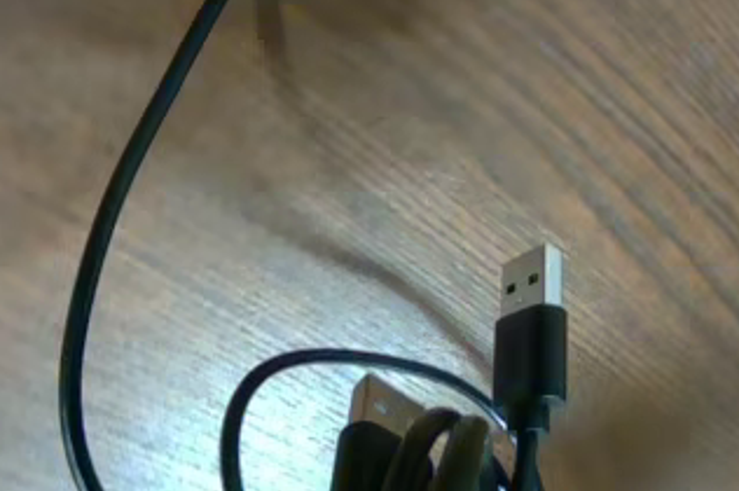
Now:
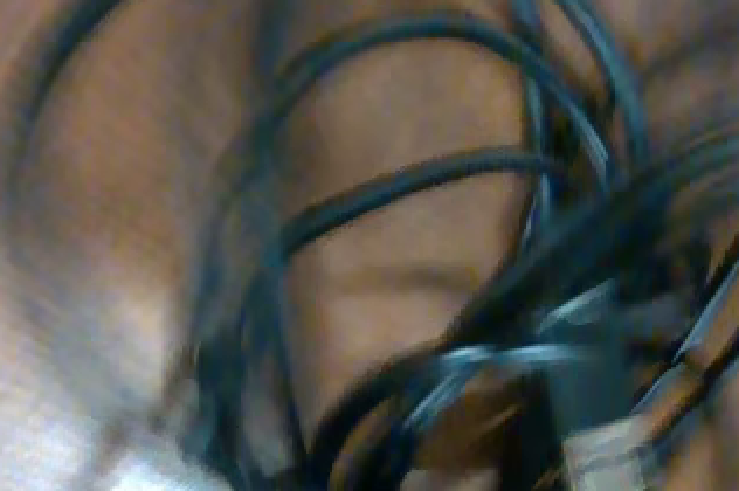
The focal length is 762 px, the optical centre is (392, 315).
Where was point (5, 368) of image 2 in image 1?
out of view
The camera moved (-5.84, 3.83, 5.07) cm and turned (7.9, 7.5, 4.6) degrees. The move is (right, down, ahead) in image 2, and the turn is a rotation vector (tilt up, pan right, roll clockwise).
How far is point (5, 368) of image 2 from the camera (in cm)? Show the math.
In image 1: out of view, so can't triangulate
Depth by eye: about 10.7 cm
